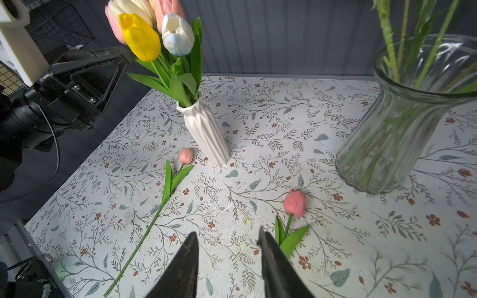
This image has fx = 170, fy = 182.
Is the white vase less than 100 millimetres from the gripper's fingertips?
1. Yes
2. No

2

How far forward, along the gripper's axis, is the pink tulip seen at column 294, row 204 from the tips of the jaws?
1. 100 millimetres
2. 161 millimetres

2

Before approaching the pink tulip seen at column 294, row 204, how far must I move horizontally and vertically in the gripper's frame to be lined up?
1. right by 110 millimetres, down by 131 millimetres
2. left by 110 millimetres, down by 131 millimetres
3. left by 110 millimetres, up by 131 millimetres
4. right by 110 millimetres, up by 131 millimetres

1

